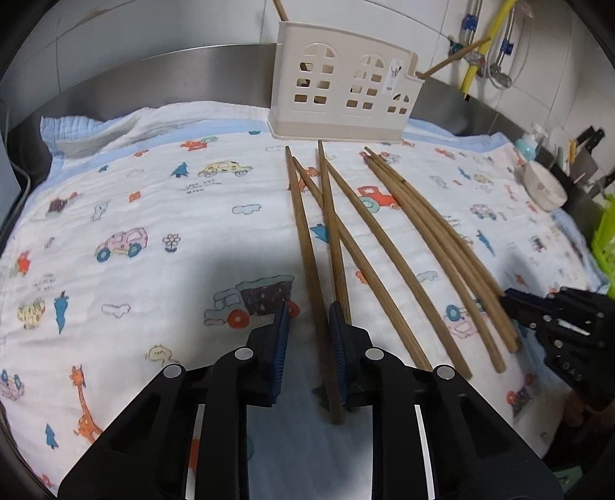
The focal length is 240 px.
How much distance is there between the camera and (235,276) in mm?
137

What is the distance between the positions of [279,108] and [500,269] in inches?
11.38

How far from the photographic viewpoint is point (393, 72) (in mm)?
209

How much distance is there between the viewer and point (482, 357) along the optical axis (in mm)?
120

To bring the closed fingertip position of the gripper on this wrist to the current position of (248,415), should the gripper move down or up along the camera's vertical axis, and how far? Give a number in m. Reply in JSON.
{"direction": "down", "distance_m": 0.044}

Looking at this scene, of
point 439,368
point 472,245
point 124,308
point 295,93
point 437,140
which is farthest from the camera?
point 437,140

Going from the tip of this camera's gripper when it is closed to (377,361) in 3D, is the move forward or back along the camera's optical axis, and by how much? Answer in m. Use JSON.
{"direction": "back", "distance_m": 0.058}

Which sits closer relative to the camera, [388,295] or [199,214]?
[388,295]

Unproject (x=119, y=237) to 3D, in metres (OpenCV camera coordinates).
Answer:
(-0.145, -0.008, 0.138)

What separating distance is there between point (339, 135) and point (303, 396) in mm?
276

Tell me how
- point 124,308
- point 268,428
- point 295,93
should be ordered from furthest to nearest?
point 295,93, point 124,308, point 268,428

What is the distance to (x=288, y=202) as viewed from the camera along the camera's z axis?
18.4cm

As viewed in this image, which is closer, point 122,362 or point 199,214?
point 122,362

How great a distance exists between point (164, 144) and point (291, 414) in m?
0.30

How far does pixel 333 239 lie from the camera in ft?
0.54

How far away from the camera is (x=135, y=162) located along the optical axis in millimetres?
200

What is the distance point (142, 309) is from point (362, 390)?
0.409 ft

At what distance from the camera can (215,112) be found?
255 millimetres

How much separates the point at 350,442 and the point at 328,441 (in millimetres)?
11

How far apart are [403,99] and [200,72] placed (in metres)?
0.27

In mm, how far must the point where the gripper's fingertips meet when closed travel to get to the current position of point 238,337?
42

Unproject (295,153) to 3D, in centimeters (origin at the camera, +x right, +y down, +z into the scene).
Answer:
(-1.5, -10.1, 23.7)

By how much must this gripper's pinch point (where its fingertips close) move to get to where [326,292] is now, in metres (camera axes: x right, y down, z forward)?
(0.010, -0.009, 0.009)

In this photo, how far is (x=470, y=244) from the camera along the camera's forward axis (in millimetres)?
190

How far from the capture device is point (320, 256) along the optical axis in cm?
15.6

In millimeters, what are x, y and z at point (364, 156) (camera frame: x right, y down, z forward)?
(64, -108, 257)

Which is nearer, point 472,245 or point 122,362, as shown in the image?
point 122,362
